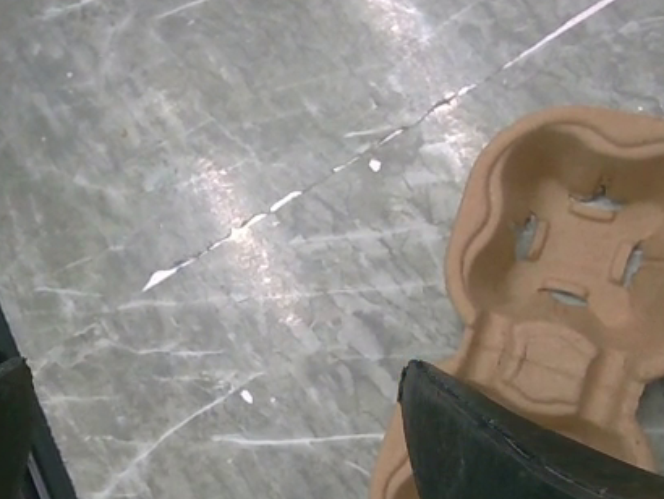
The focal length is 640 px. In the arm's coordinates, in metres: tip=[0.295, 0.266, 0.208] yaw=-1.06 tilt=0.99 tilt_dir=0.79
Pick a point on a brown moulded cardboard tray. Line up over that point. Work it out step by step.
Brown moulded cardboard tray: at (596, 247)
Spot straight below the gripper: (379, 351)
Gap right in the picture ≈ 0.100 m
Gap up in the picture ≈ 0.048 m
Picture right, in the arm's axes = (cos(yaw), sin(yaw)) = (cos(-1.06), sin(-1.06)) = (0.489, -0.872)
Picture up, in the arm's axes = (-sin(yaw), cos(yaw)) = (0.872, 0.489)
Move = gap right · picture right + gap up · picture up = 0.100 · (0.489, -0.872) + 0.048 · (0.872, 0.489) = (0.091, -0.064) m
Target = tip + move = (0.295, 0.266) + (0.091, -0.064) = (0.386, 0.202) m
Length of the move = √(0.091² + (-0.064)²) = 0.111 m
Already lined up (within 0.02 m)? 0.111 ≥ 0.02, so no
